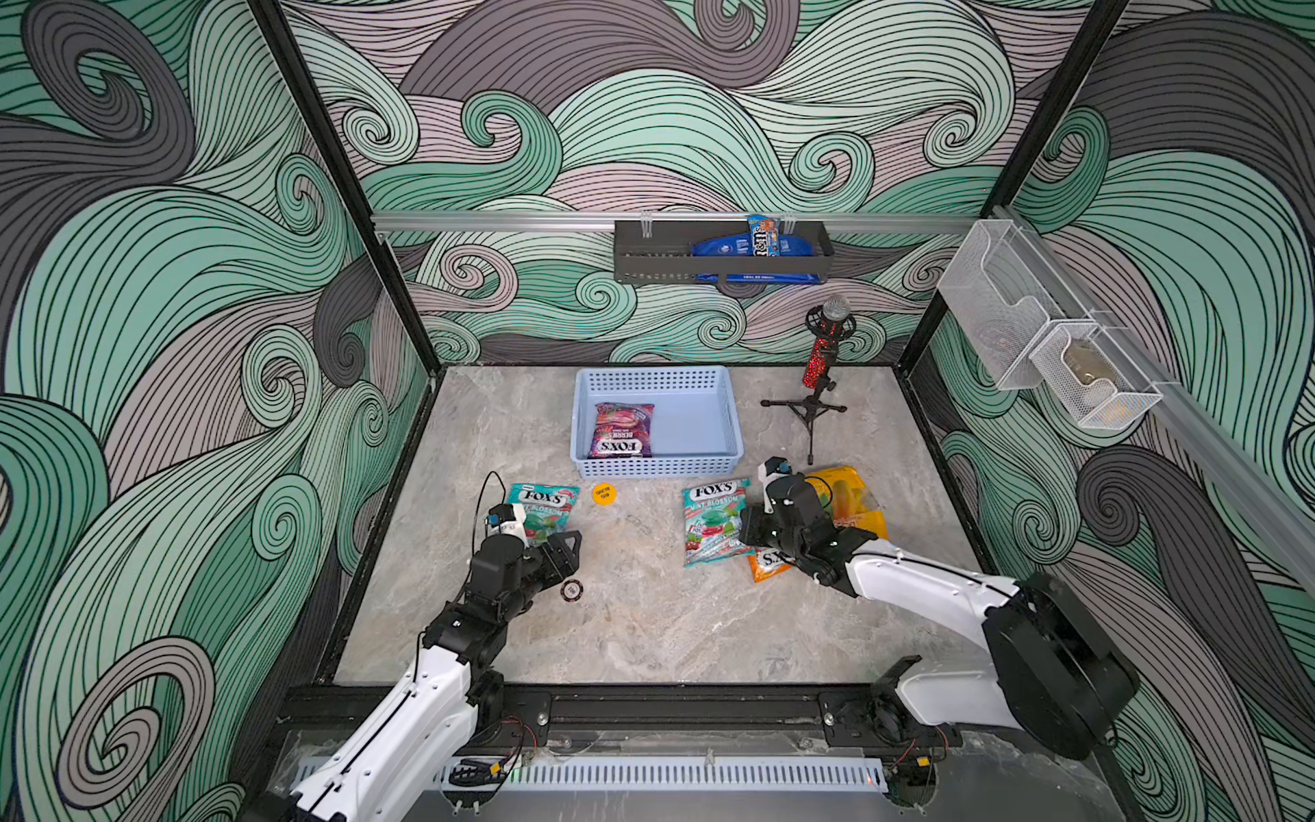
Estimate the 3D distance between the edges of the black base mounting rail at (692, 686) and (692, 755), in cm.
8.9
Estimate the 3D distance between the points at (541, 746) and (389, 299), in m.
0.91
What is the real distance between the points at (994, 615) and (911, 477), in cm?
62.9
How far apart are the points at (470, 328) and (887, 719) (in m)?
1.09
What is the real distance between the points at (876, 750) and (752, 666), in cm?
19.8
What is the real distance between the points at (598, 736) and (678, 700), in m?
0.13
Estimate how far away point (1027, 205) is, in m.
0.89
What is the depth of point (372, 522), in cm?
101.3
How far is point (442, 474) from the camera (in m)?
1.03
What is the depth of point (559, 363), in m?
1.26
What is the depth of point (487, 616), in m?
0.64
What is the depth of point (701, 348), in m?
1.24
